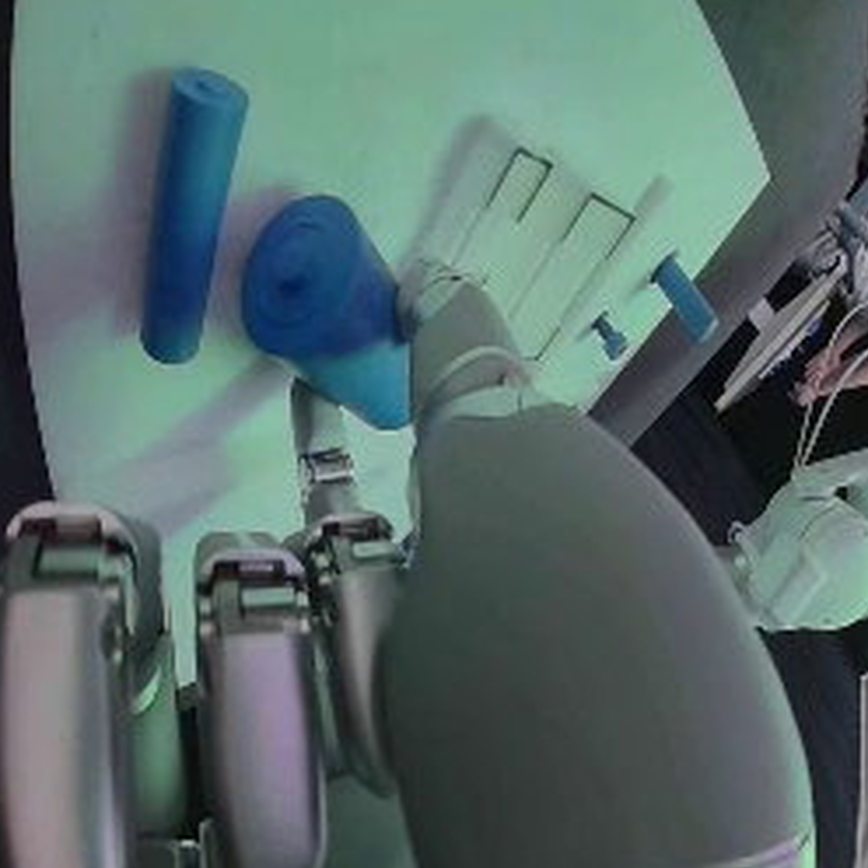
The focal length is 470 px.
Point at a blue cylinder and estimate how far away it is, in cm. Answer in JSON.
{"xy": [187, 208], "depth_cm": 7.4}
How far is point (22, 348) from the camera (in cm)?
8.2
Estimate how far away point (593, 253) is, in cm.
16.6
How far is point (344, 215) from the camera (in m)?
0.103
